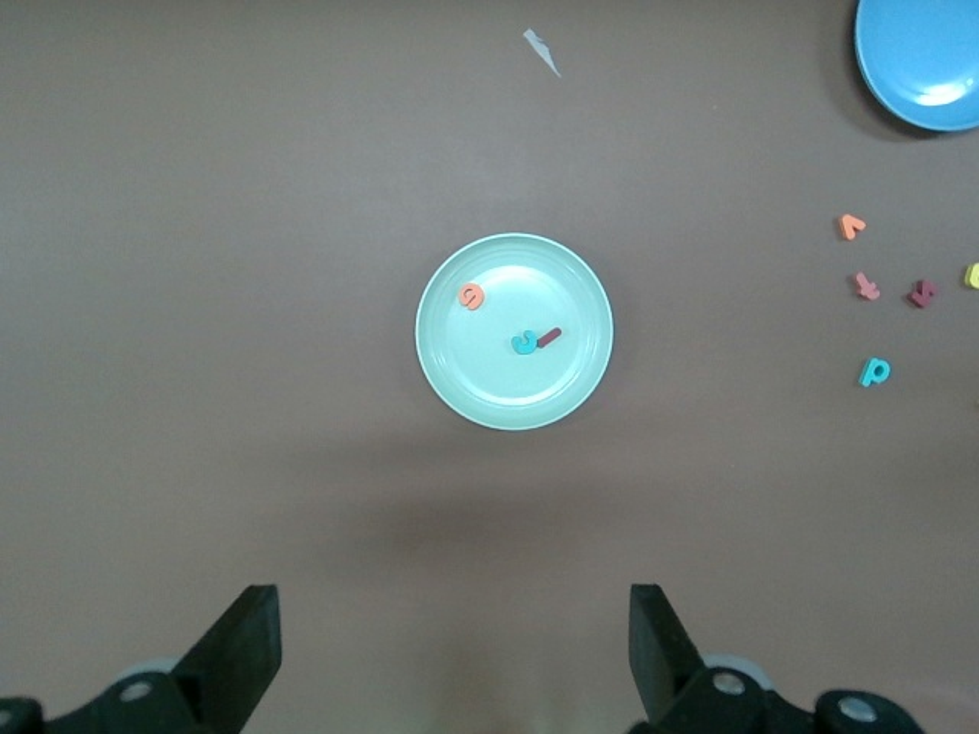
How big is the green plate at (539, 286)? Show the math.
Physical span ~ 19.6 cm
Opposite edges: (416, 331), (612, 331)
Span in the image = 612 - 416 = 196 px
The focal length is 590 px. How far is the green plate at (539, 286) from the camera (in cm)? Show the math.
Distance = focal length * physical span / span in the image = 590 * 19.6 / 196 = 59.0 cm
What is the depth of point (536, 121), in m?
0.590
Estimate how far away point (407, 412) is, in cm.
62.6
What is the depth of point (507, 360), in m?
0.617
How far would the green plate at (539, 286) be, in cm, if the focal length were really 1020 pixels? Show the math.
Distance = focal length * physical span / span in the image = 1020 * 19.6 / 196 = 102.0 cm
